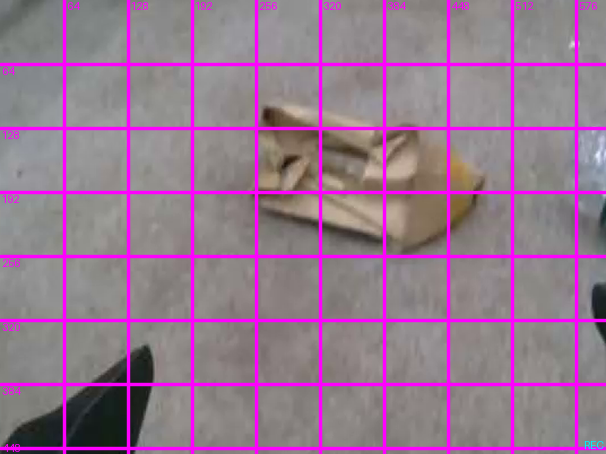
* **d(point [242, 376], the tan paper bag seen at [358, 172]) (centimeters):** 13.9
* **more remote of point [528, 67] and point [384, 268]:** point [528, 67]
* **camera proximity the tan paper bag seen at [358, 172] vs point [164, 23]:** tan paper bag seen at [358, 172]
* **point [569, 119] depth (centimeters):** 47.8
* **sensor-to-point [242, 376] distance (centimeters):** 36.2
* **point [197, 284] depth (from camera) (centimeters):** 41.6
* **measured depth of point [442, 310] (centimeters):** 37.2
